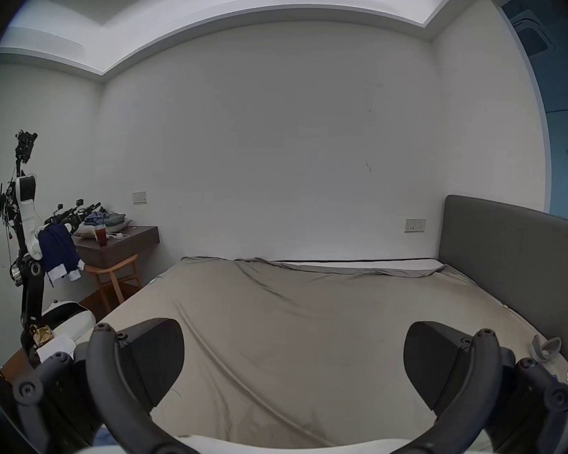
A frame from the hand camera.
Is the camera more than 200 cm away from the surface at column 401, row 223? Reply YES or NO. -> NO
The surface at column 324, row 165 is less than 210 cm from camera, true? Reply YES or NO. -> YES
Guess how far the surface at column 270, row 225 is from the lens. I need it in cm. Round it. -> It's 134 cm away.
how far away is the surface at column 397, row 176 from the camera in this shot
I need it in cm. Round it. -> 116 cm.
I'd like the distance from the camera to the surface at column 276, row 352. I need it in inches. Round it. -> I'd estimate 23 in.
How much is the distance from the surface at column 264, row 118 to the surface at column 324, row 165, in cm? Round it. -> 51 cm or so.
